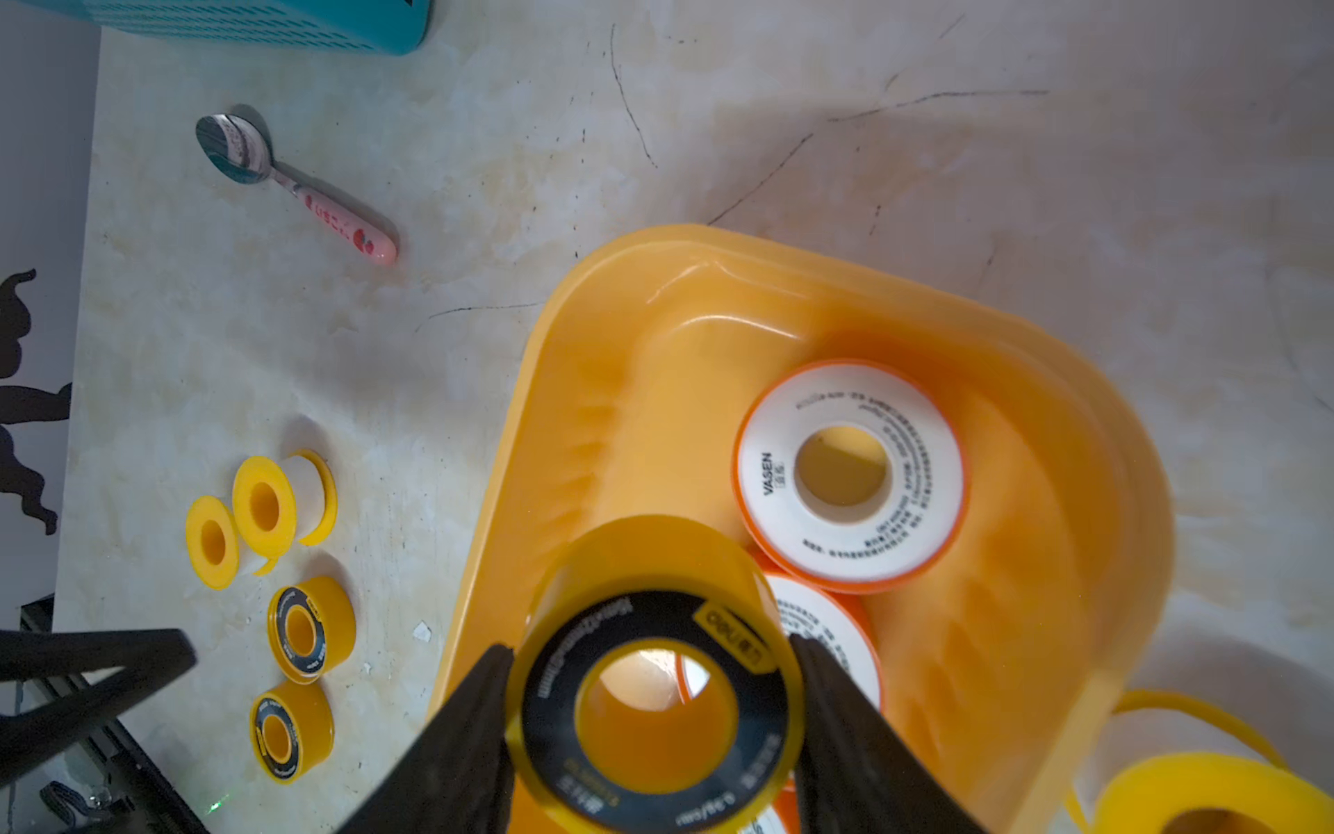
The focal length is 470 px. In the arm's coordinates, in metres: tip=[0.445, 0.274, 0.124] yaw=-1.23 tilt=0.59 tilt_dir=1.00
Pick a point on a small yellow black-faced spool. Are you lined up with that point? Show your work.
Small yellow black-faced spool: pixel (655, 583)
Going straight down, the gripper lands at: (752, 540)
Error right in the picture ≈ 0.005 m (as if seen from straight overhead; perspective puts the point's pixel left of the landing spot)
Error up in the picture ≈ 0.022 m (as if seen from straight overhead; perspective puts the point's pixel below the landing spot)
Picture right, in the arm's axes = (cos(yaw), sin(yaw)) = (cos(-1.23), sin(-1.23)) = (0.334, -0.942)
Picture up, in the arm's axes = (-sin(yaw), cos(yaw)) = (0.942, 0.334)
Move = error right * picture right + error up * picture up = 0.005 * (0.334, -0.942) + 0.022 * (0.942, 0.334) = (0.022, 0.003) m
Target = tip + move = (0.445, 0.274) + (0.022, 0.003) = (0.467, 0.277) m
Distance to move = sqrt(0.022^2 + 0.003^2) = 0.022 m
Lined up (within 0.02 m)? 0.022 >= 0.02, so no
